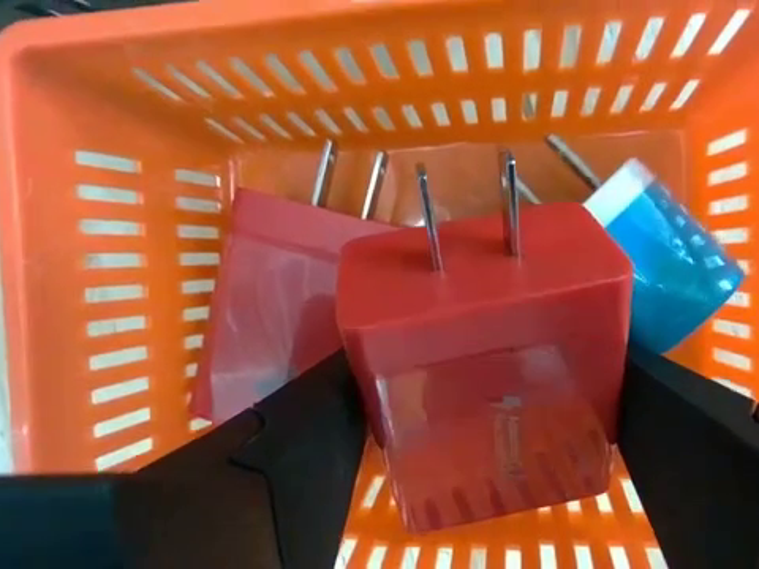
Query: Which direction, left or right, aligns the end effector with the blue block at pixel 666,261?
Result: right
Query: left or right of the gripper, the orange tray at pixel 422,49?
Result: left
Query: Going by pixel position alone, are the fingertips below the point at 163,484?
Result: no
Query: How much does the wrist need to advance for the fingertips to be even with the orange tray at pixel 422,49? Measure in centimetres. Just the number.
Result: 0.8
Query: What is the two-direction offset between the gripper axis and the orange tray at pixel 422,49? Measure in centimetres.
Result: left 1.6; up 6.3
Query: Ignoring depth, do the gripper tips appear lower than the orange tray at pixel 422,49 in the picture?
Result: yes
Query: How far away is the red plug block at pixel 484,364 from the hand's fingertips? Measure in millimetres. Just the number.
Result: 27
